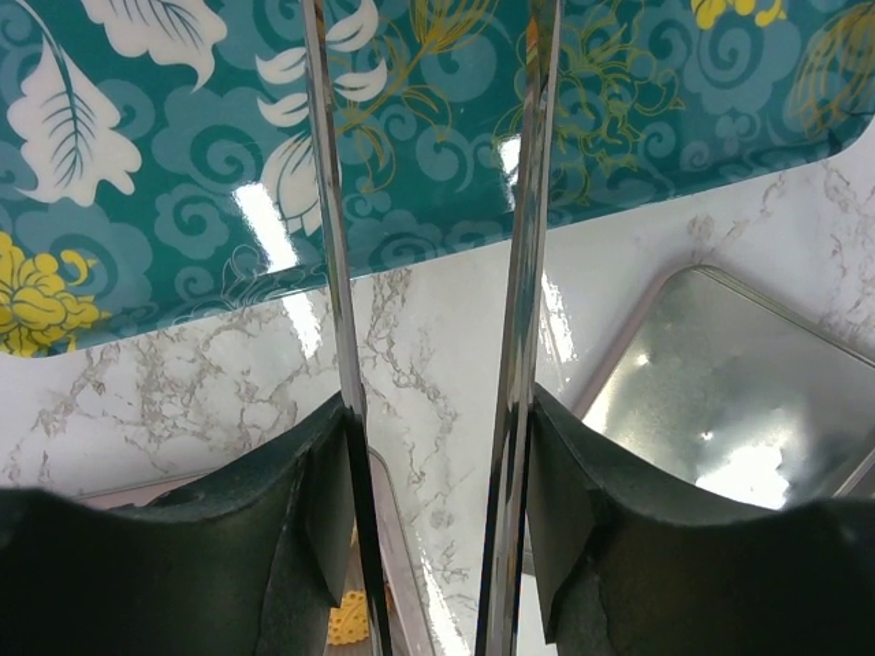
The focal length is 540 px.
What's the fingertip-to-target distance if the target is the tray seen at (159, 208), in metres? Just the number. 0.145
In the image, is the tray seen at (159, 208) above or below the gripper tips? above
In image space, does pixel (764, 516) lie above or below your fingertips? below
